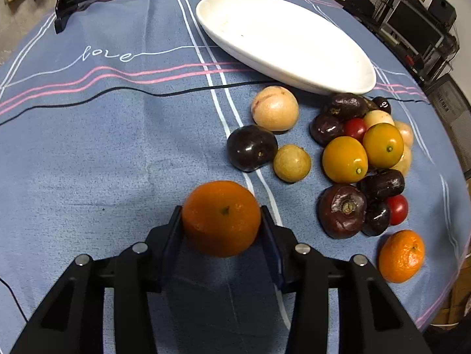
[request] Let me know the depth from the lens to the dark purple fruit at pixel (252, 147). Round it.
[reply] ~13 centimetres
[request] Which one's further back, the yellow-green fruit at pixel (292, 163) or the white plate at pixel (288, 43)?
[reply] the white plate
